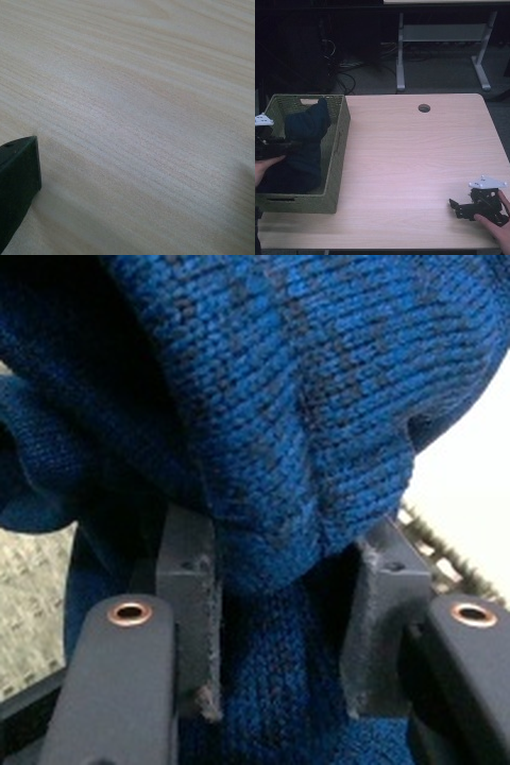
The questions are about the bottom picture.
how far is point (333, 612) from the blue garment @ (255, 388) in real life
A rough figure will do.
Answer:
0.04 m
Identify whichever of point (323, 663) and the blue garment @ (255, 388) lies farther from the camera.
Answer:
The farther one is point (323, 663).
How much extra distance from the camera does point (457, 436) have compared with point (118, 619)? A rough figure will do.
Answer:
0.32 m farther.
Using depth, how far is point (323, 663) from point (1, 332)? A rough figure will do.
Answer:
Estimated: 0.08 m.
